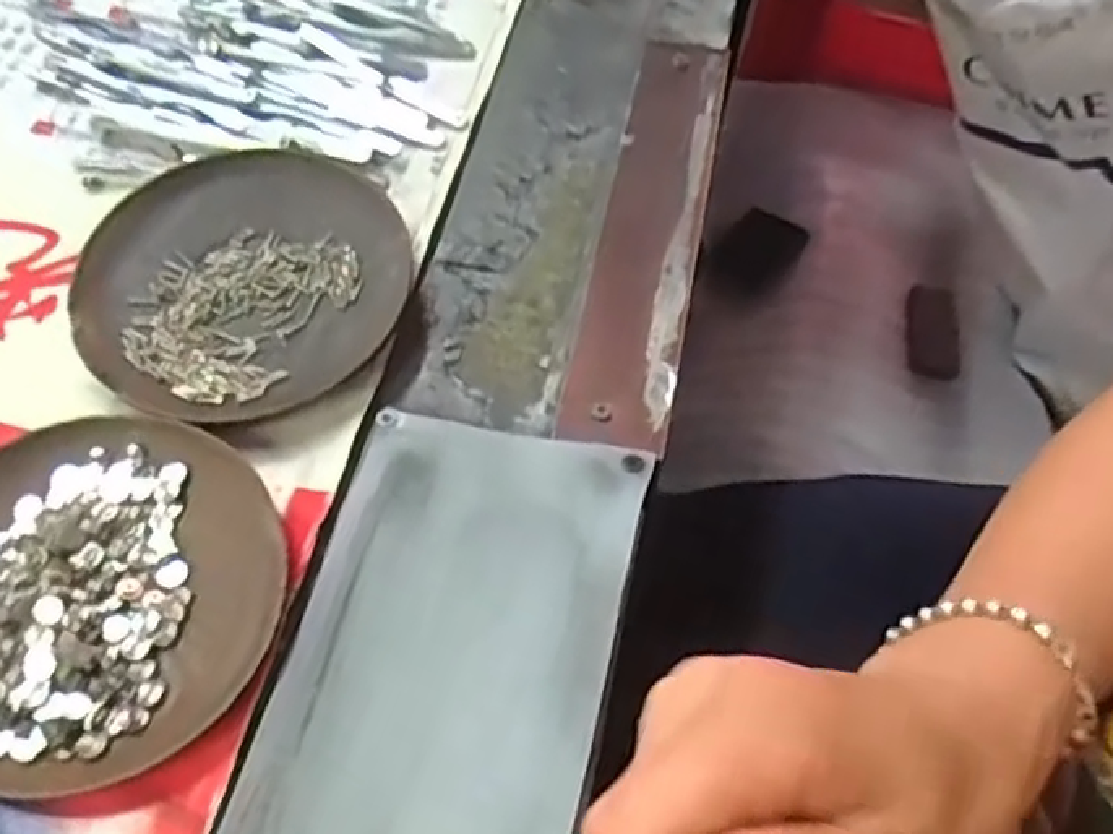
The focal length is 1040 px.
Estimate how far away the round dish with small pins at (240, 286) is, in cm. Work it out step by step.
Edges: (70, 286), (410, 286)
Real size ~ 12.3 cm
Size in the image = 410 - 70 = 340 px
Depth = focal length * real size / size in the image = 1040 * 12.3 / 340 = 37.6 cm
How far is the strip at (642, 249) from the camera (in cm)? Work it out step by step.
Edges: (683, 46), (609, 444)
Real size ~ 15.6 cm
Size in the image = sqrt((683 - 609)**2 + (444 - 46)**2) = 405 px
Depth = focal length * real size / size in the image = 1040 * 15.6 / 405 = 40.1 cm
